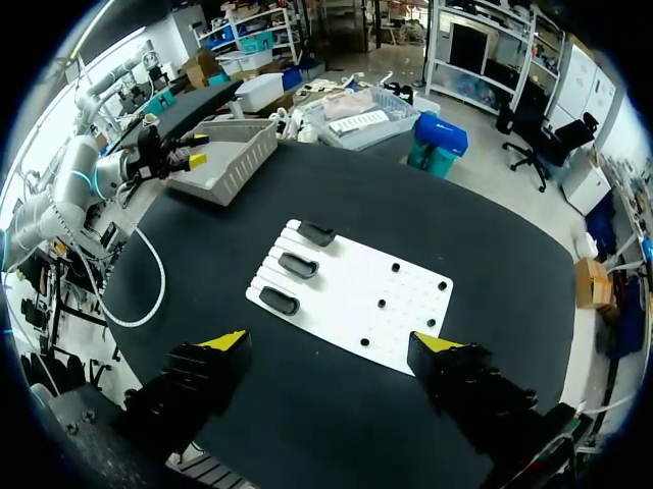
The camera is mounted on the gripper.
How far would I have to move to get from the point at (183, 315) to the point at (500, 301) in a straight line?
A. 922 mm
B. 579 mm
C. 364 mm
B. 579 mm

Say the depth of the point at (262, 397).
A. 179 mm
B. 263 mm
B. 263 mm

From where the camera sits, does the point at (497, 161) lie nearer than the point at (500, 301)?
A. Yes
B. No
B. No

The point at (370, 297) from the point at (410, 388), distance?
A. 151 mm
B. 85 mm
A. 151 mm

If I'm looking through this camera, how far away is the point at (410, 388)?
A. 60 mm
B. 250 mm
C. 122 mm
B. 250 mm

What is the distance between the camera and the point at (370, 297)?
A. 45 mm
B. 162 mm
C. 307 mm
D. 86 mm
C. 307 mm

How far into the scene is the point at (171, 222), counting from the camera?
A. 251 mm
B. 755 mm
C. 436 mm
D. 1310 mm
C. 436 mm

